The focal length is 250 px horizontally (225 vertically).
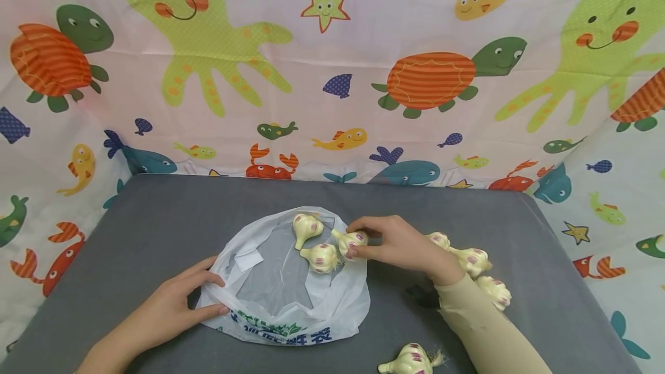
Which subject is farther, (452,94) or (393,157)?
(393,157)

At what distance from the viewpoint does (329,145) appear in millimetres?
540

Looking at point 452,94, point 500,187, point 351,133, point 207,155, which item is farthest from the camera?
point 500,187

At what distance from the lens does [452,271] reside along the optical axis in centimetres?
35.5

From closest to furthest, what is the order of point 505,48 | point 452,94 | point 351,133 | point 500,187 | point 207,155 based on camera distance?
point 505,48 → point 452,94 → point 351,133 → point 207,155 → point 500,187

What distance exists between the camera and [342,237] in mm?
459

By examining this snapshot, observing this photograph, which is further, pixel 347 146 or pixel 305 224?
pixel 347 146

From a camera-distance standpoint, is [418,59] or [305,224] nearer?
[418,59]

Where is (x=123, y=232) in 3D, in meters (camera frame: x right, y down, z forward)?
(-0.422, 0.103, 0.513)

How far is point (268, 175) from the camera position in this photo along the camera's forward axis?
0.622m

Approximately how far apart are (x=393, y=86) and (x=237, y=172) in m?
0.412

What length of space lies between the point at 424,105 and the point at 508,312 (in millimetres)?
451

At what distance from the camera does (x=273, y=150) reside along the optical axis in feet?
1.842

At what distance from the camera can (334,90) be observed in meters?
0.432

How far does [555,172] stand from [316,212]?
0.654 meters

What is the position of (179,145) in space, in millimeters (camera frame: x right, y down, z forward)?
(-330, -100, 548)

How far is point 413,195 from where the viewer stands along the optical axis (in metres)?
0.634

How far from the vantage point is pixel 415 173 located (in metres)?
0.621

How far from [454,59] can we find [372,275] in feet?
1.451

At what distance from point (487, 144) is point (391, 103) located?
0.819 ft

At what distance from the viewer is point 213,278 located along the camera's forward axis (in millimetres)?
427

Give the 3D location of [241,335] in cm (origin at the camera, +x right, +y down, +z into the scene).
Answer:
(-14.3, 26.2, 40.1)

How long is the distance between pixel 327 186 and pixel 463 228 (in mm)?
332
